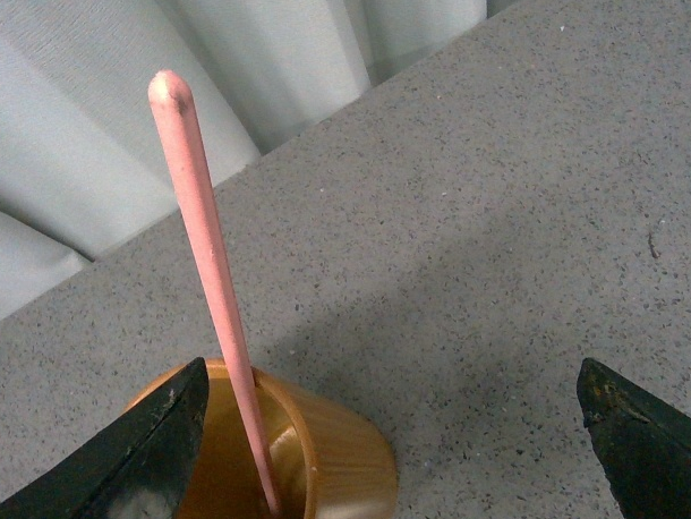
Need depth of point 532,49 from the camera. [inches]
Roughly 13.1 inches from the viewpoint.

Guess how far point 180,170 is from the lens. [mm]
94 millimetres or so.

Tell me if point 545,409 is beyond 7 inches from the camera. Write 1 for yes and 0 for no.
1

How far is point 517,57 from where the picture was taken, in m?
It's roughly 0.335 metres from the lens.

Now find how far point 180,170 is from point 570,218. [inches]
Around 9.7 inches, point to point.

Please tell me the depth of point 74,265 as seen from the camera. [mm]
About 366 millimetres from the camera.

